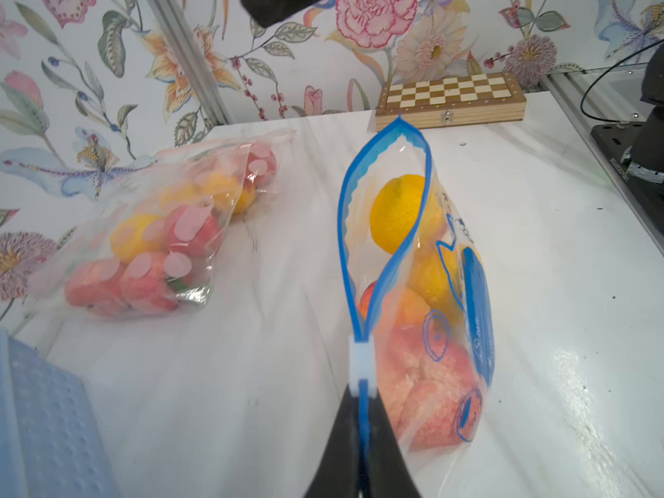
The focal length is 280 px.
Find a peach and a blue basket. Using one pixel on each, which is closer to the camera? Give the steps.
Peach: pixel (191, 229), depth ≈ 30.2 cm
Blue basket: pixel (33, 445), depth ≈ 18.3 cm
Compare the depths: 18.3 < 30.2
Closer to the camera: blue basket
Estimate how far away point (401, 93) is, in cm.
52.5
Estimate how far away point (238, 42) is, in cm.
59.8
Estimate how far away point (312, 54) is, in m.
0.590
